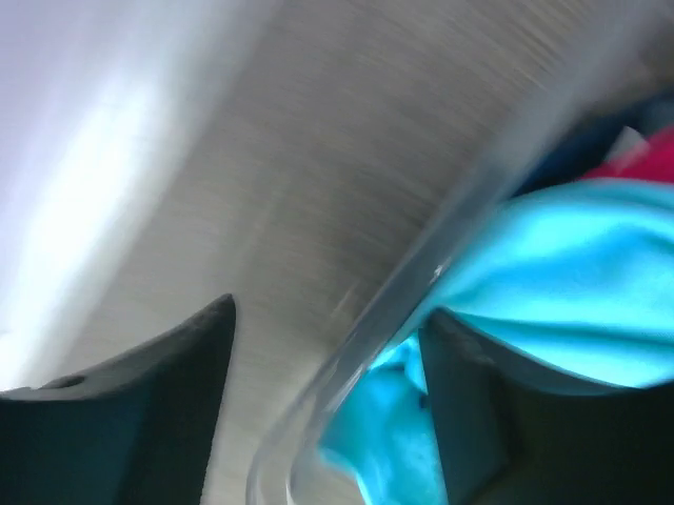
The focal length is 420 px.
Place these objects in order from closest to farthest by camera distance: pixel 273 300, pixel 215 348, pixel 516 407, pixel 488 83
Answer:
pixel 516 407 → pixel 215 348 → pixel 488 83 → pixel 273 300

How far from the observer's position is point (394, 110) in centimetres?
18.0

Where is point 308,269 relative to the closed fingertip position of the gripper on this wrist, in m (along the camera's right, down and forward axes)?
(-0.011, -0.011, 0.049)

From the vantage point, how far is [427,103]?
0.18m

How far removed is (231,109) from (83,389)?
0.464ft

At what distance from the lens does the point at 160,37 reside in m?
0.17

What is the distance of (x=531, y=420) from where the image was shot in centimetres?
6.5

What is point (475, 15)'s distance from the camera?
17.1 cm

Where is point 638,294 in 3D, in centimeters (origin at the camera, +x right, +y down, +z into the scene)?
(10.0, 1.3, 13.7)

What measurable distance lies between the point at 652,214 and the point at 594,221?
0.02 m

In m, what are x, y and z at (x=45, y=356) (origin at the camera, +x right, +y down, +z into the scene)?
(-0.152, 0.053, 0.213)

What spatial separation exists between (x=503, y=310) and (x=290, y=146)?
112 mm

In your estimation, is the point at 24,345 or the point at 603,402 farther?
the point at 24,345

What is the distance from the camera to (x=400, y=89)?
17.8cm

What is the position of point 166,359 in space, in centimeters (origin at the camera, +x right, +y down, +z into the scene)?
(-3.7, 2.3, 8.9)

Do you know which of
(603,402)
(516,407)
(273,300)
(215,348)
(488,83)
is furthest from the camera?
(273,300)

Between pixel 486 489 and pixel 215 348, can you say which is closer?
pixel 486 489

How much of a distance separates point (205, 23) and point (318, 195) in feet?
0.28

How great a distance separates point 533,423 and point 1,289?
0.24 meters

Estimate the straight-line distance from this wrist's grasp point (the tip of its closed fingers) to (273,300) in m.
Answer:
0.06

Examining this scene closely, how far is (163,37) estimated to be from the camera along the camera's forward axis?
0.572 feet

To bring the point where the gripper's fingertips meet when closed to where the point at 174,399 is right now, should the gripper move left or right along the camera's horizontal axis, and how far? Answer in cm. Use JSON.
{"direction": "left", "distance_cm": 3.2}

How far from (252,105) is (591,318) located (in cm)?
15.8

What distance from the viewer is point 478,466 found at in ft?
0.29

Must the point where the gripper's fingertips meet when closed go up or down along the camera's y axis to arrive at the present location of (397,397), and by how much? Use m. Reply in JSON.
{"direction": "down", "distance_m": 0.040}

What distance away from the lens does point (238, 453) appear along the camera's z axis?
0.746 feet

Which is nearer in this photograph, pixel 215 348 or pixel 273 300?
pixel 215 348
